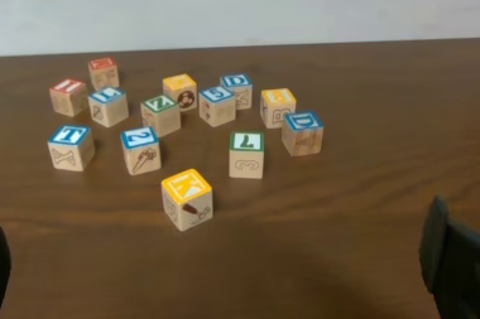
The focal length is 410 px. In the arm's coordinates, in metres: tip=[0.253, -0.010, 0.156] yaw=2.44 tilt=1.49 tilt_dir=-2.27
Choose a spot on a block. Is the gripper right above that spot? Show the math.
Block: at (185, 187)
Where the gripper would land: below the image
Error right in the image ~ -0.026 m
Error up in the image ~ 0.176 m
Image right, in the arm's axes = (cos(yaw), sin(yaw)) = (cos(2.44), sin(2.44)) = (-0.764, 0.645)
Image up, in the arm's axes = (-sin(yaw), cos(yaw)) = (-0.645, -0.764)
Move = error right * image right + error up * image up = -0.026 * (-0.764, 0.645) + 0.176 * (-0.645, -0.764) = (-0.094, -0.151) m
Goal = tip + move = (0.253, -0.010) + (-0.094, -0.151) = (0.159, -0.161) m
Distance to move = sqrt((-0.094)**2 + (-0.151)**2) = 0.178 m
Lined up (within 0.02 m)? 0.178 >= 0.02, so no
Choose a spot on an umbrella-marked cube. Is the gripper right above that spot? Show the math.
Umbrella-marked cube: at (303, 129)
Where the gripper would land: below the image
Error right in the image ~ 0.078 m
Error up in the image ~ 0.256 m
Image right, in the arm's axes = (cos(yaw), sin(yaw)) = (cos(2.44), sin(2.44)) = (-0.764, 0.645)
Image up, in the arm's axes = (-sin(yaw), cos(yaw)) = (-0.645, -0.764)
Move = error right * image right + error up * image up = 0.078 * (-0.764, 0.645) + 0.256 * (-0.645, -0.764) = (-0.225, -0.145) m
Goal = tip + move = (0.253, -0.010) + (-0.225, -0.145) = (0.028, -0.155) m
Distance to move = sqrt((-0.225)**2 + (-0.145)**2) = 0.268 m
Lined up (within 0.02 m)? 0.268 >= 0.02, so no
